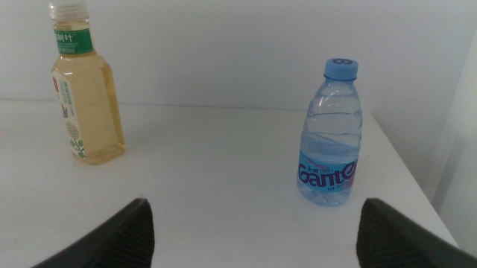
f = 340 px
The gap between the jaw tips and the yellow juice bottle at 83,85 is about 35.2 centimeters.
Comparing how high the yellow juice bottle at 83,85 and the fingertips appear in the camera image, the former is higher.
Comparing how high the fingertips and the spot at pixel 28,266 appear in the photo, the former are higher.
